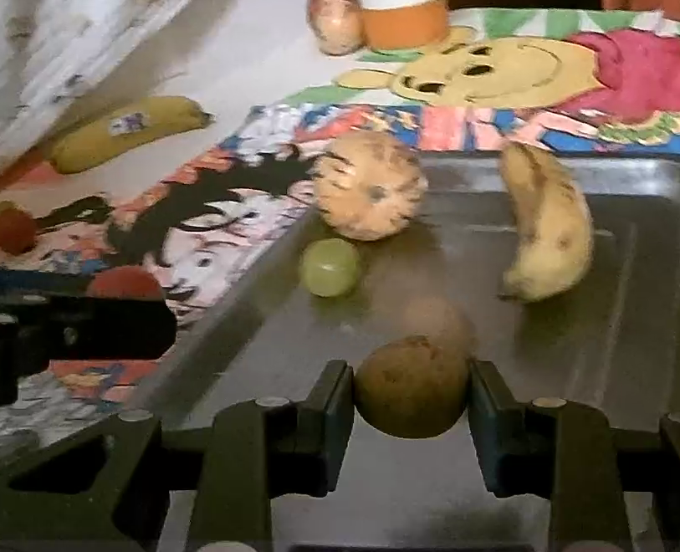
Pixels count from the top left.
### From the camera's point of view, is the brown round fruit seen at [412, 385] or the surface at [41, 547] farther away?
Between the surface at [41, 547] and the brown round fruit seen at [412, 385], the more distant from the lens is the brown round fruit seen at [412, 385].

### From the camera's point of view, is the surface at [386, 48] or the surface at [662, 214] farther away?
Between the surface at [662, 214] and the surface at [386, 48], the more distant from the lens is the surface at [386, 48].

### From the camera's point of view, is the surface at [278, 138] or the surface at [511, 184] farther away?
Between the surface at [511, 184] and the surface at [278, 138], the more distant from the lens is the surface at [278, 138].

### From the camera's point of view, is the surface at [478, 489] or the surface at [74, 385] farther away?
Between the surface at [74, 385] and the surface at [478, 489], the more distant from the lens is the surface at [74, 385].

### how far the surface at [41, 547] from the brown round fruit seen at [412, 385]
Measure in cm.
A straight line from the surface at [41, 547] to the brown round fruit seen at [412, 385] would be 9.8 cm long.

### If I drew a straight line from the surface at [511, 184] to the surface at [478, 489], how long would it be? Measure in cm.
Measured in 3D, the distance from the surface at [511, 184] to the surface at [478, 489] is 14.2 cm.

